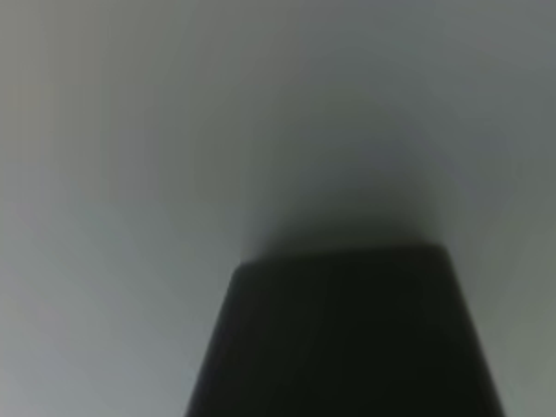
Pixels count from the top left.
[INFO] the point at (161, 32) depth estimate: 0.177 m
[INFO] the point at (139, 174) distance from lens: 0.183 m
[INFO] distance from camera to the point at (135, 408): 0.194 m
